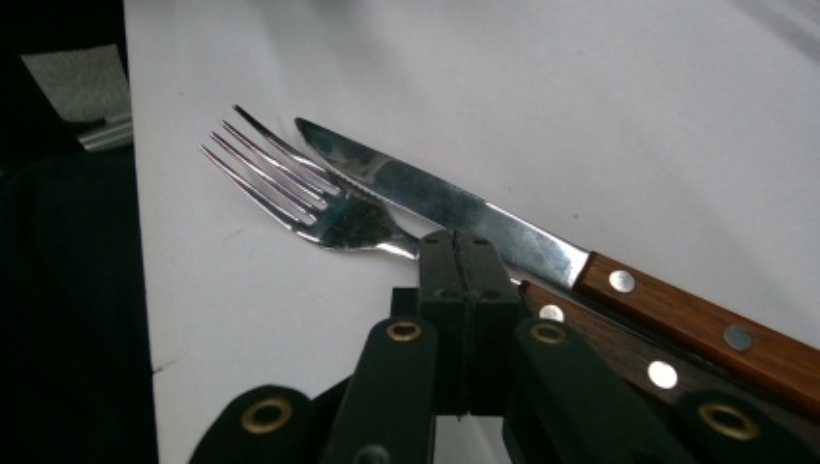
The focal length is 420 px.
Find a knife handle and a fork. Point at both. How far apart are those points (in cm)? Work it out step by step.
Knife handle: at (770, 362), depth ≈ 9.3 cm
Fork: at (339, 217), depth ≈ 13.2 cm
Difference across the image ≈ 10.7 cm
Depth difference = 13.2 - 9.3 = 3.9 cm
Distance = sqrt(difference across the image^2 + depth difference^2) = sqrt(10.7^2 + 3.9^2) = 11.4 cm
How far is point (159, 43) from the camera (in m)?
0.192
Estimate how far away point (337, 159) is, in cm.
14.3
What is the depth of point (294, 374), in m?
0.112
